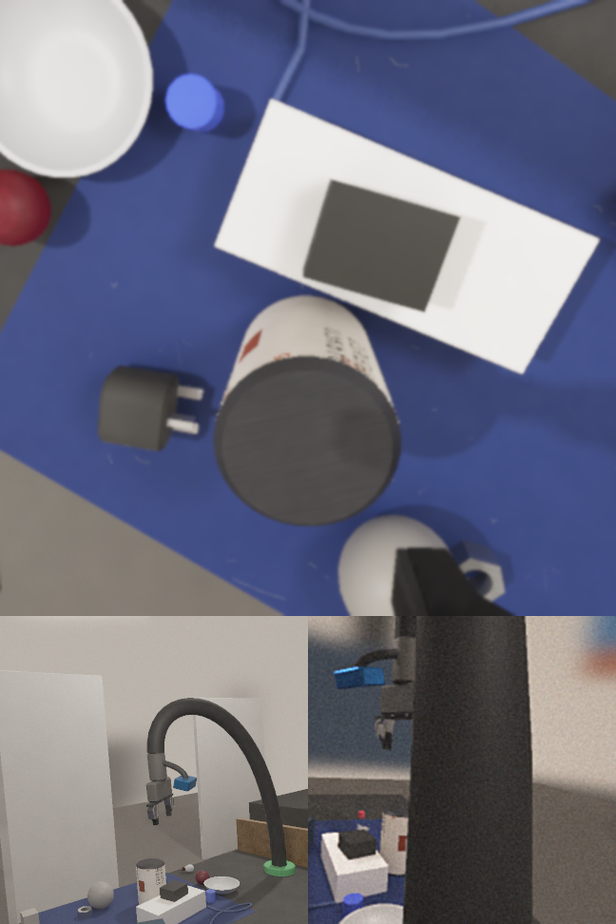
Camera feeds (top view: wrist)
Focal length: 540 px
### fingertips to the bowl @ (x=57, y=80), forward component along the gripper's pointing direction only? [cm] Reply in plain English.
The forward offset of the bowl @ (x=57, y=80) from the gripper's fingertips along the tool axis is 21.9 cm.

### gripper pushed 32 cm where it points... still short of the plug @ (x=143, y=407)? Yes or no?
no

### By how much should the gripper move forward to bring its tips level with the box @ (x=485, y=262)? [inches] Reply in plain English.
To be level with the box @ (x=485, y=262), the gripper must still advance 6.6 in.

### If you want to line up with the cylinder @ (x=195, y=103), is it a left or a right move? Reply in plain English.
With the gripper as reference, the cylinder @ (x=195, y=103) sits to the left.

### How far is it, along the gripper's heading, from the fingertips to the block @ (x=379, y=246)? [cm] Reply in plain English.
The gripper's remaining advance to be level with the block @ (x=379, y=246) is 14.6 cm.

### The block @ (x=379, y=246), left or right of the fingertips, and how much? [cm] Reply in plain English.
Laterally, the block @ (x=379, y=246) lies away from the gripper tips by 5.9 cm right.

